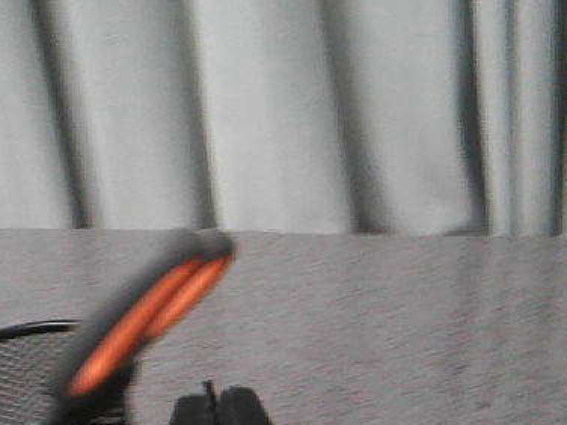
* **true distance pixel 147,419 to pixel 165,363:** 6.1 cm
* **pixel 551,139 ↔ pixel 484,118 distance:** 5.4 cm
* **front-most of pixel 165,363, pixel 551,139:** pixel 165,363
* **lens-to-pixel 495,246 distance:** 61.1 cm
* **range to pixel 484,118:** 64.0 cm
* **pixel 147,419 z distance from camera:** 40.8 cm
